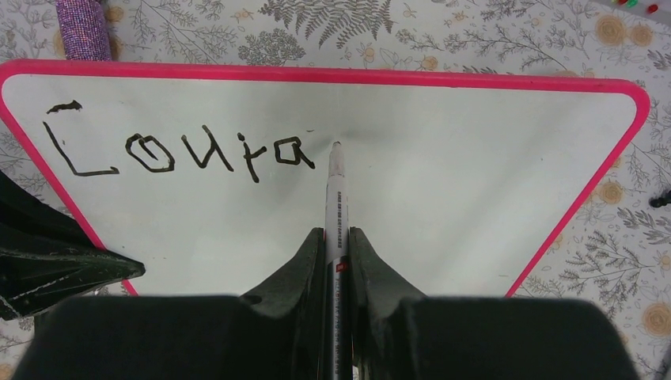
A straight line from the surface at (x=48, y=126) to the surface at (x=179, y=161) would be 3 in long.
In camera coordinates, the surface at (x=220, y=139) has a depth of 8 in.
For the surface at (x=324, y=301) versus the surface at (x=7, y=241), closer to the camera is the surface at (x=324, y=301).
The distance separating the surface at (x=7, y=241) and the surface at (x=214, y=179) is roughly 5 in.
